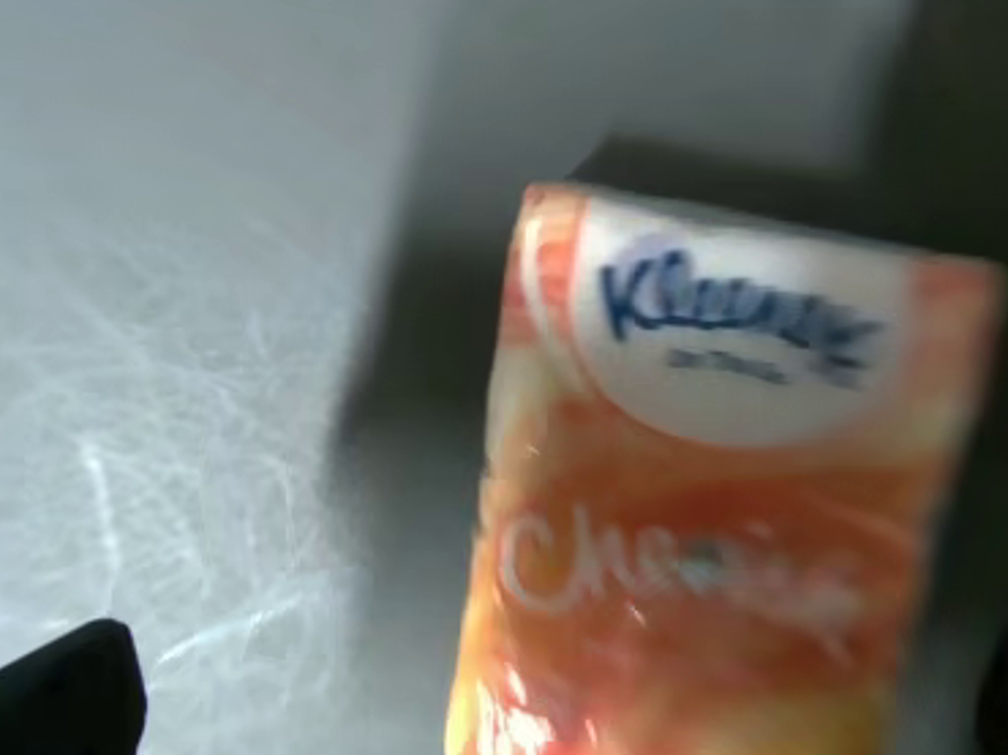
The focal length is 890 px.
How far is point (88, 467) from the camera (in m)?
0.130
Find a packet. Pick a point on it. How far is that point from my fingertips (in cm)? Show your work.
Where the fingertips would meet: at (544, 674), depth: about 9.5 cm
Packet: at (739, 361), depth: about 9.8 cm
Forward = object depth - fingertip depth = 9.8 - 9.5 = 0.3 cm
Right of the fingertips: about 2.2 cm
Down from the fingertips: about -3.4 cm
Total distance = sqrt(forward^2 + right^2 + down^2) = sqrt(0.3^2 + 2.2^2 + (-3.4)^2) = 4.1 cm
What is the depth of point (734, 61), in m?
0.122
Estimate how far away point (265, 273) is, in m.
0.126
